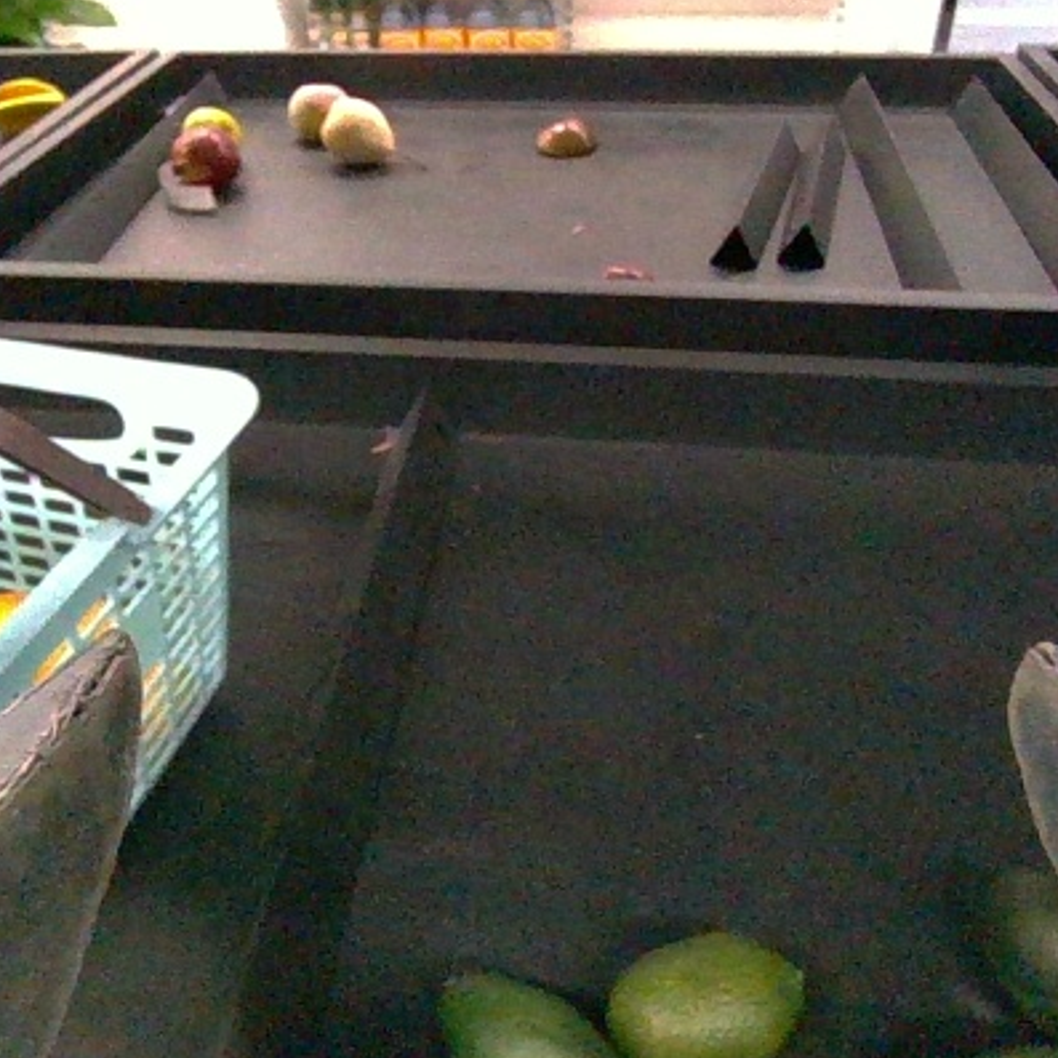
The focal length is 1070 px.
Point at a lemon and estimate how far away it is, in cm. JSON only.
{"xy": [704, 1000], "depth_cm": 42.3}
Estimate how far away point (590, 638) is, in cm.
67.3
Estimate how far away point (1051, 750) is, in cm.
9.3
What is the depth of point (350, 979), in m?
0.49
